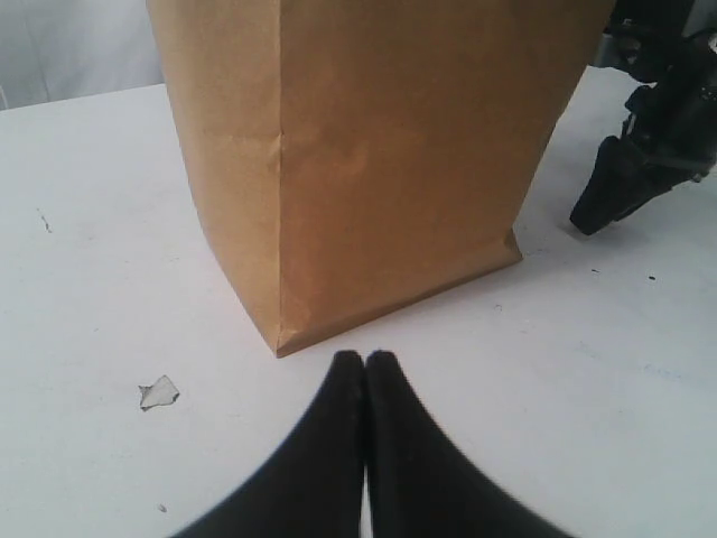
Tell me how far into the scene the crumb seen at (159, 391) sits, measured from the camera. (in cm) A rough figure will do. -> Roughly 31 centimetres.
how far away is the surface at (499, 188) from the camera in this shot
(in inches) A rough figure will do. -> Roughly 14 inches.
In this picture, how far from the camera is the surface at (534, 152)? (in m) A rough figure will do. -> Roughly 0.34 metres.
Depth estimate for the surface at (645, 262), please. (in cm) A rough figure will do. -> Roughly 43 centimetres.
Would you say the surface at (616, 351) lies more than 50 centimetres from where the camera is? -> No.
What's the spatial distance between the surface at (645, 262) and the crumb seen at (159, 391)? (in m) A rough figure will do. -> Roughly 0.36 metres.
